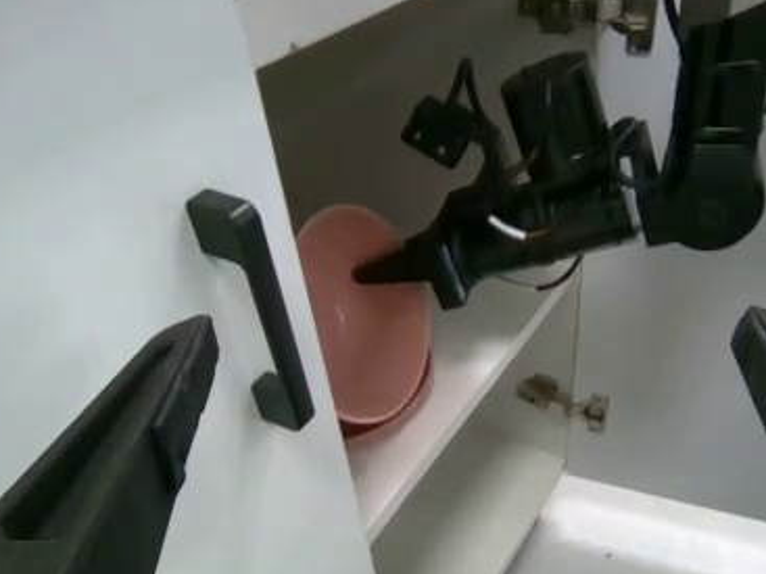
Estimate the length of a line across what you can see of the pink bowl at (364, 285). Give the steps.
Real size ≈ 15.0 cm
Opposite edges: (346, 208), (396, 415)
Size in the image = √((396 - 346)² + (415 - 208)²) = 213 px
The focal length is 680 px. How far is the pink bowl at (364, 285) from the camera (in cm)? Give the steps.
Distance = focal length · real size / size in the image = 680 · 15.0 / 213 = 47.9 cm
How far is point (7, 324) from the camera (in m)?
0.184
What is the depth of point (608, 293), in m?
0.648
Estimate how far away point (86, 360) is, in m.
0.208
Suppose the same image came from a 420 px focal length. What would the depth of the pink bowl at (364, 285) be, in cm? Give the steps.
Distance = focal length · real size / size in the image = 420 · 15.0 / 213 = 29.6 cm
